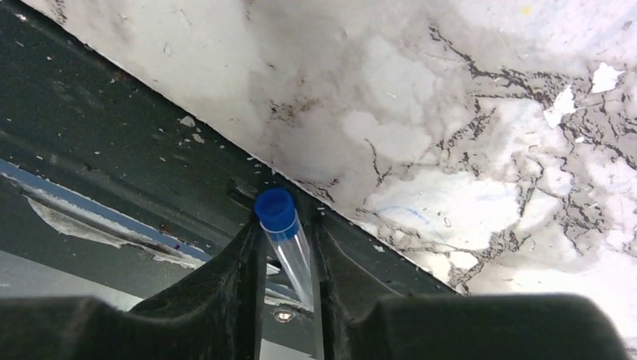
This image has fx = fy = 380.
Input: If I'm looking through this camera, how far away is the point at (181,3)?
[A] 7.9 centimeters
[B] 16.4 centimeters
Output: [A] 7.9 centimeters
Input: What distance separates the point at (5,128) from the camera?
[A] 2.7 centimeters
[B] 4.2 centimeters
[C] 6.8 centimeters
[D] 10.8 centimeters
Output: [D] 10.8 centimeters
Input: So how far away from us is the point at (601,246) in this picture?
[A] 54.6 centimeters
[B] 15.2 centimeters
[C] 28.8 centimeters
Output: [B] 15.2 centimeters
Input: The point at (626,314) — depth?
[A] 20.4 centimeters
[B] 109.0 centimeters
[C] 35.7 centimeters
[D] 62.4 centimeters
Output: [A] 20.4 centimeters
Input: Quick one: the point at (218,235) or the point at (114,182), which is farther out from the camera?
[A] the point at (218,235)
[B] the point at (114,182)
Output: [A] the point at (218,235)
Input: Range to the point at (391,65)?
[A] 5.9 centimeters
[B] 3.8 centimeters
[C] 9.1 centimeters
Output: [C] 9.1 centimeters
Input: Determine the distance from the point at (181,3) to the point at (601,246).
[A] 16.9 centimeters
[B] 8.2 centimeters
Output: [A] 16.9 centimeters
